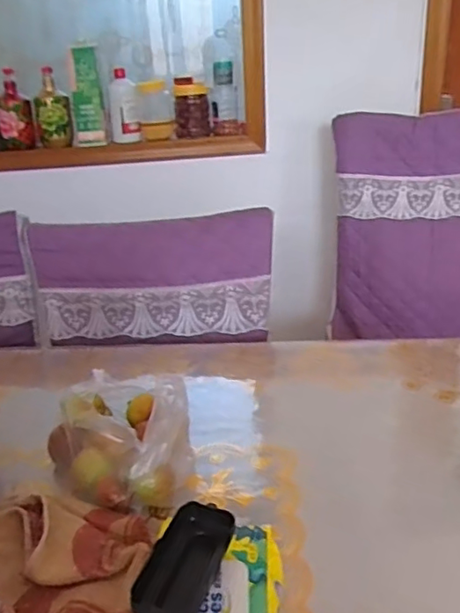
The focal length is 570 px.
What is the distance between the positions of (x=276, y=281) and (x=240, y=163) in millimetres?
332

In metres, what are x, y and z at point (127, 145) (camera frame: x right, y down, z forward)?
(-0.262, -0.412, 1.441)

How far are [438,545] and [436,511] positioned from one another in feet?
0.143

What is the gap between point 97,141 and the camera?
1.445 m

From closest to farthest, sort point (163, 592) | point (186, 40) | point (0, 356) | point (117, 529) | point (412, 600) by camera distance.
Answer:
point (163, 592) < point (412, 600) < point (117, 529) < point (0, 356) < point (186, 40)

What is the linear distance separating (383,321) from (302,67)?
25.60 inches

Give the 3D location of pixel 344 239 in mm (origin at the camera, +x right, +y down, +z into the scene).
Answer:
(275, -163, 1408)

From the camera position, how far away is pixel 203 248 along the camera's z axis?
1011mm

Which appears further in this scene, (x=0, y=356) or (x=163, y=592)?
(x=0, y=356)

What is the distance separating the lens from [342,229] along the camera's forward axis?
1.402m

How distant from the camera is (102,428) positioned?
59.2cm

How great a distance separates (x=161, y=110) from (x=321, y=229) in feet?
1.717

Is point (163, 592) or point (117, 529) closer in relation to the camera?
point (163, 592)

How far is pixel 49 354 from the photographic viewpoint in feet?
2.985

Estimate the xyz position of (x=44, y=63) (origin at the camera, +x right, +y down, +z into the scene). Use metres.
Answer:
(-0.478, -0.625, 1.430)

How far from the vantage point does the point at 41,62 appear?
4.693ft

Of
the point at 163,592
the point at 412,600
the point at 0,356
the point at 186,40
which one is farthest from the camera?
the point at 186,40

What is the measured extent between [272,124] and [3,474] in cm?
106.4

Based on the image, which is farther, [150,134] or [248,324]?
[150,134]

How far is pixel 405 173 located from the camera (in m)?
1.344

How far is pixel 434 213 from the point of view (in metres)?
1.358

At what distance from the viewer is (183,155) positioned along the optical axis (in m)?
1.484

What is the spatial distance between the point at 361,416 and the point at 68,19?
1267 millimetres
